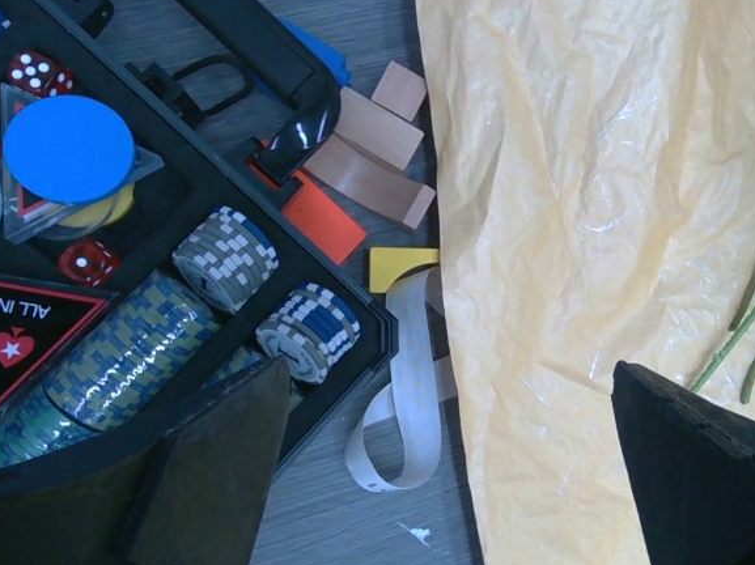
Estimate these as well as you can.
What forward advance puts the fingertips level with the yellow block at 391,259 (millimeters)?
Something like 132 mm.
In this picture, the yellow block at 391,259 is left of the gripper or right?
The yellow block at 391,259? left.
